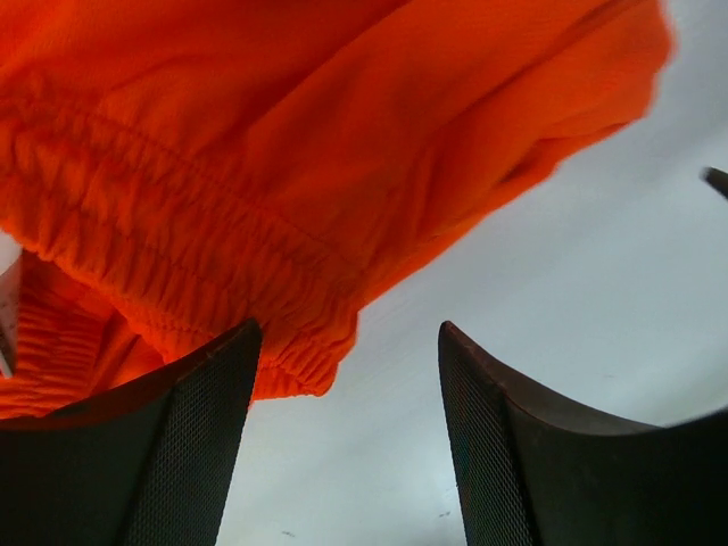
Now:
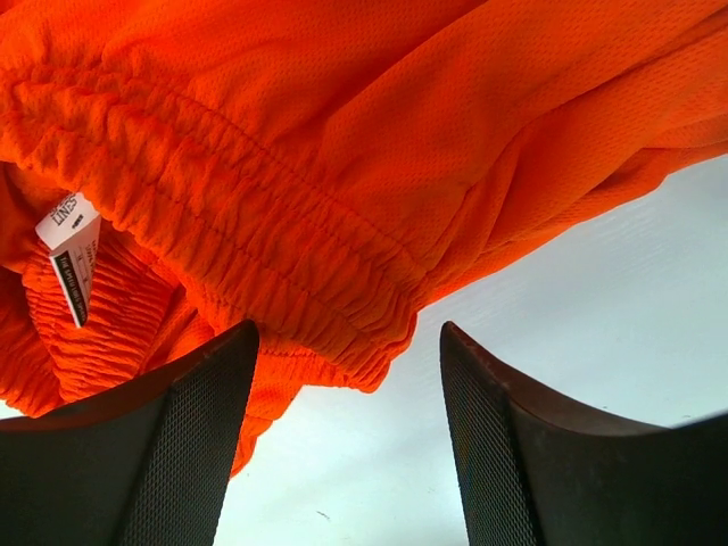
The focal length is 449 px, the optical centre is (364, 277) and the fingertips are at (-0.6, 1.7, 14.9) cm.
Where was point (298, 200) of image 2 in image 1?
[228, 211]
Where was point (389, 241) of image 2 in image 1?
[319, 245]
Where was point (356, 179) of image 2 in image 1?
[282, 187]
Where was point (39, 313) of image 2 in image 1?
out of view
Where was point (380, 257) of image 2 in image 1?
[311, 260]
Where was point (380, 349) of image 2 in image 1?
[323, 348]
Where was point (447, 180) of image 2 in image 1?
[369, 183]
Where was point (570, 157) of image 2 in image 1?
[481, 152]
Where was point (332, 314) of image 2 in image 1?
[270, 318]
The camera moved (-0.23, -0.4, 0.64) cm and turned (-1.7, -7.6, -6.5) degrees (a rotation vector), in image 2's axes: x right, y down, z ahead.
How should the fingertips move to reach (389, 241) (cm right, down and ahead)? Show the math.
Match in image 1: (319, 245)
Lens distortion: small
Corrected for the turn = (319, 245) rotated by (1.7, 7.6, 6.5) degrees = (383, 230)
Parallax in y = 230 - 241 = -11 px
Pixels from centre = 230 - 277 = -47 px
Depth = (focal length * move down - pixels from centre * move ahead) / parallax = (449 * (-0.4) - (-47) * 0.64) / (-11) = (-179.6 - (-30.08)) / (-11) = -149.52 / (-11) = 13.6 cm
Right of the camera = (x - centre x) * depth / focal length = (389 - 364) * 13.6 / 449 = 0.8 cm
Down from the camera = (y - centre y) * depth / focal length = (241 - 277) * 13.6 / 449 = -1.1 cm
Offset = (right, down, depth) - fingertips = (0.8, -1.1, 13.6) - (-0.6, 1.7, 14.9) = (1.4, -2.8, -1.3) cm
Would closing now pinch that exact spot? no
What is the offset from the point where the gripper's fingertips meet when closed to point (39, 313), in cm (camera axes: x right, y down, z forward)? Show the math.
Match in image 1: out of view, so can't triangulate
Estimated depth: about 15.4 cm
Right of the camera: about -11.3 cm
Down from the camera: about 1.3 cm
Offset = (right, down, depth) - fingertips = (-11.3, 1.3, 15.4) - (-0.6, 1.7, 14.9) = (-10.7, -0.4, 0.5) cm
Would closing now pinch that exact spot? no
